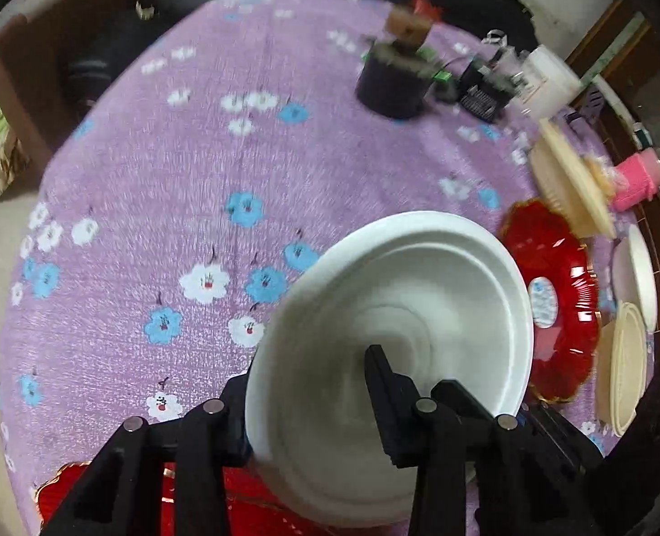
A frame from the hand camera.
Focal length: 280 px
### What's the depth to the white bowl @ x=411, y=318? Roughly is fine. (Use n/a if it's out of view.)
Approximately 128 mm.

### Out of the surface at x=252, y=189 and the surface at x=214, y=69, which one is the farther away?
The surface at x=214, y=69.

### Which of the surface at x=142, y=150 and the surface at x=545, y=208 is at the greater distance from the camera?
The surface at x=545, y=208.

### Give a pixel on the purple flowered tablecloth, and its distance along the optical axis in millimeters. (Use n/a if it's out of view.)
x=139, y=179, 145 mm

